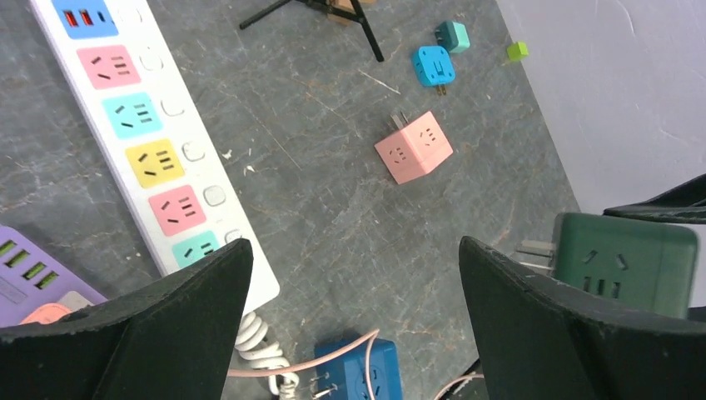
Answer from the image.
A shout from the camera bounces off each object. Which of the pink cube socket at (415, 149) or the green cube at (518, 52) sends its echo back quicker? the pink cube socket
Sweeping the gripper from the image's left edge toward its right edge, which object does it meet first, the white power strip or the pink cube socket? the white power strip
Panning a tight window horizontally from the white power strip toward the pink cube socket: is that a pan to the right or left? right
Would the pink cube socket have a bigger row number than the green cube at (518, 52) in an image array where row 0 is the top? yes
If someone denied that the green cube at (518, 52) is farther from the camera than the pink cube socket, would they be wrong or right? wrong
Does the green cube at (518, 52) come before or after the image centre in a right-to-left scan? before
